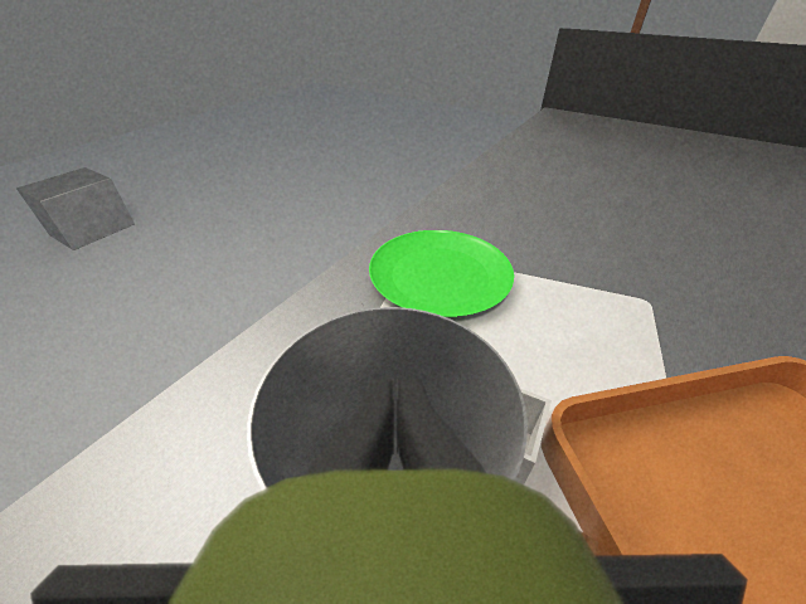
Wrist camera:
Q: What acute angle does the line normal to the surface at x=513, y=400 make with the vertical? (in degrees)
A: Roughly 88 degrees
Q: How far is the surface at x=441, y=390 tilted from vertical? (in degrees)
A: Roughly 3 degrees
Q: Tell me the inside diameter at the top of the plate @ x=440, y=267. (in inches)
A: Roughly 8 inches
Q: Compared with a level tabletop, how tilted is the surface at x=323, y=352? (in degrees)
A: Roughly 88 degrees
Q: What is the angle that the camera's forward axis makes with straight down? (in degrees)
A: Roughly 49 degrees
